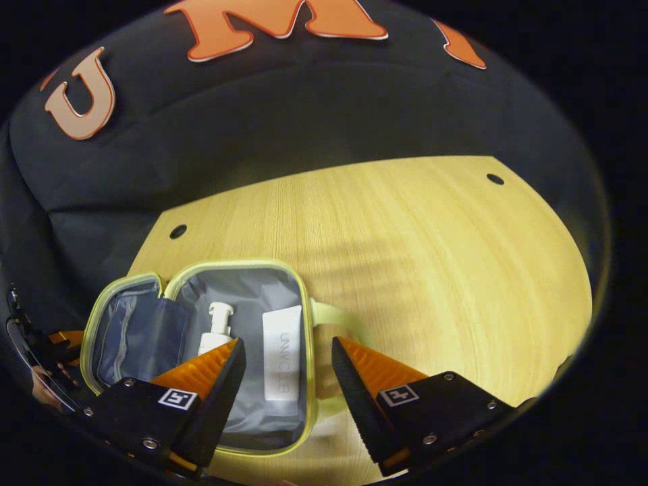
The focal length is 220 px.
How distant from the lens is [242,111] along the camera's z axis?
0.341 m

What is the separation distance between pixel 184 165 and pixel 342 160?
0.370 m

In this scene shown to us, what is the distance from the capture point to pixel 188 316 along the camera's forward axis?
25.1 centimetres

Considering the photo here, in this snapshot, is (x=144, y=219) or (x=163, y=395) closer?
(x=163, y=395)

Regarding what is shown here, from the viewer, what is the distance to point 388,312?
0.276 meters

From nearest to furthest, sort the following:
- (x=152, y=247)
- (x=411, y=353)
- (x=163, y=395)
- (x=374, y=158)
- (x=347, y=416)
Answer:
(x=163, y=395)
(x=347, y=416)
(x=411, y=353)
(x=152, y=247)
(x=374, y=158)

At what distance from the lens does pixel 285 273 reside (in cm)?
27.0

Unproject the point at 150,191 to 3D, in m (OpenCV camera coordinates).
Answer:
(-0.422, -0.165, 0.425)

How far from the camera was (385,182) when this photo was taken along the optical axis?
47.9cm

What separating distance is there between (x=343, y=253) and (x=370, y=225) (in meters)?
0.085

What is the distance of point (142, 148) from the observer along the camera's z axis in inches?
12.74

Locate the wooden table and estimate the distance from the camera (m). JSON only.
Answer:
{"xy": [422, 256], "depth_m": 0.337}

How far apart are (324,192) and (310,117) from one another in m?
0.186

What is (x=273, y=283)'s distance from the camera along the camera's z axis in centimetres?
28.0

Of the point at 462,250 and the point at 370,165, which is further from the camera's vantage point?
the point at 370,165

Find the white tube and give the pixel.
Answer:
[282, 356]

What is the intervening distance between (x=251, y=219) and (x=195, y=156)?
21.5cm

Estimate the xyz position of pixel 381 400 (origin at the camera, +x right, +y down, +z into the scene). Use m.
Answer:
(0.028, 0.070, 0.066)

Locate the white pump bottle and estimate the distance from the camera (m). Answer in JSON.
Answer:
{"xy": [215, 329], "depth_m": 0.235}

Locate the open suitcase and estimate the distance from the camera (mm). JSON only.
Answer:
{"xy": [235, 270], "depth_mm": 273}

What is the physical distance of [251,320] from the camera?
258 mm
